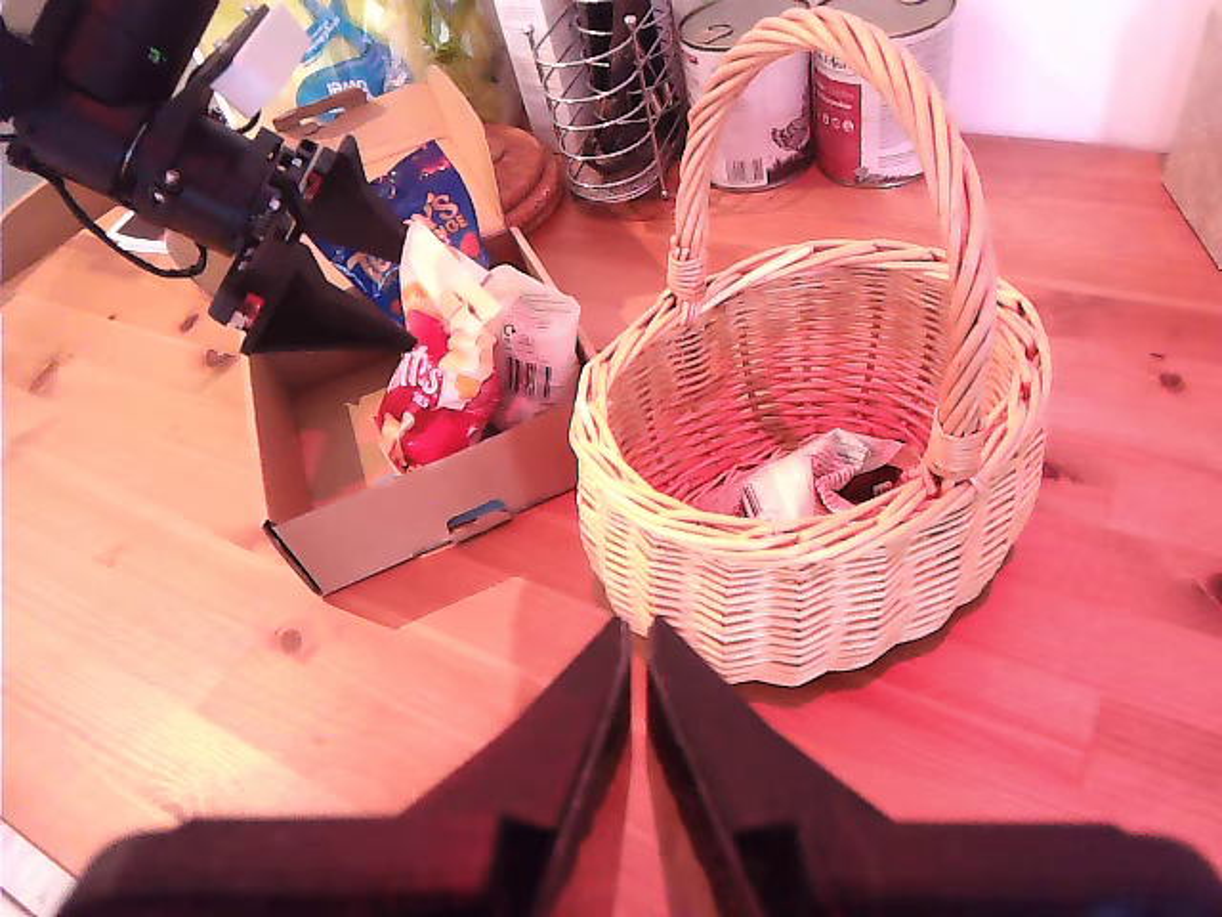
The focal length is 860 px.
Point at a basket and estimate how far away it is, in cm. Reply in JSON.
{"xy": [800, 574], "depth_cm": 32.9}
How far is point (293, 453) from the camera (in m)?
0.564
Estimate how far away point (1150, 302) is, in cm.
53.1
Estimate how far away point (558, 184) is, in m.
0.739
